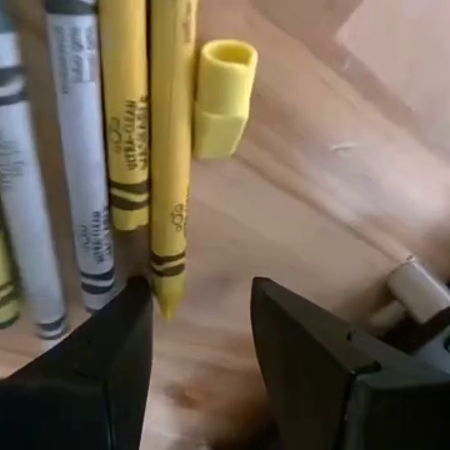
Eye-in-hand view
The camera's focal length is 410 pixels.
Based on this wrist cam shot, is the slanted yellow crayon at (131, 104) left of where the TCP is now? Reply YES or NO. YES
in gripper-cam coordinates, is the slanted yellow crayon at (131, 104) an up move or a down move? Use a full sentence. To point right at the slanted yellow crayon at (131, 104), the image-frame shift for the gripper is up.
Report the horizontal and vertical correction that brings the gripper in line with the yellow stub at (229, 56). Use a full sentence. In the plane normal to the approach direction, the tool must move to align with the yellow stub at (229, 56) by 0.1 centimeters to the right and 5.9 centimeters up.
